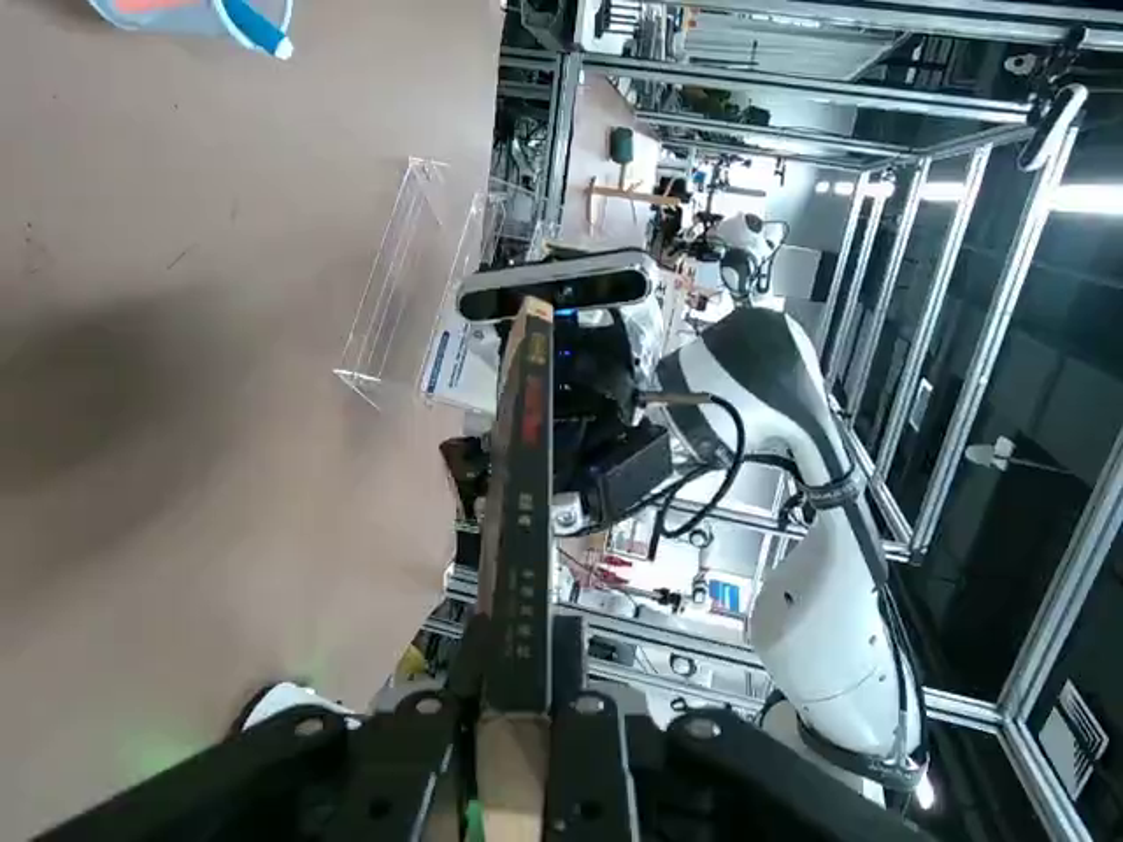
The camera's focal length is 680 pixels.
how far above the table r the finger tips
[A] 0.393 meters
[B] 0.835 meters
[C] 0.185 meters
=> A
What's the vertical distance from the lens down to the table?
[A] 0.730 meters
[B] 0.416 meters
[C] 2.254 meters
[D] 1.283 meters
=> B
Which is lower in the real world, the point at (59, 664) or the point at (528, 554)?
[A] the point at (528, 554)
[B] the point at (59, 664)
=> B
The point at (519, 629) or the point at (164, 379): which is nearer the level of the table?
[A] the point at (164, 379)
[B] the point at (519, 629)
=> A
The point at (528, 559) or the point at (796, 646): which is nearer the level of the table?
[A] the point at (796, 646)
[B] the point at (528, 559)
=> B
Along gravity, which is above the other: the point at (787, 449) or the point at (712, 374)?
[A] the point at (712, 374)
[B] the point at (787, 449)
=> B
